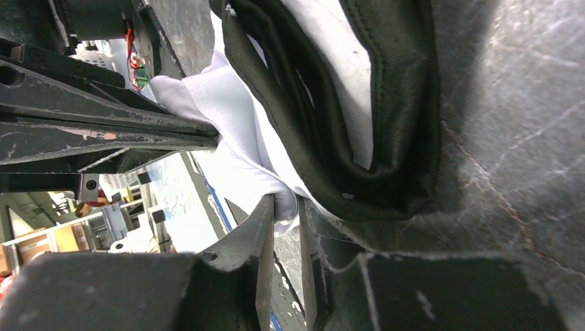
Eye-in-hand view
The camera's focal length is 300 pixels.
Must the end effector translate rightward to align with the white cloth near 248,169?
No.
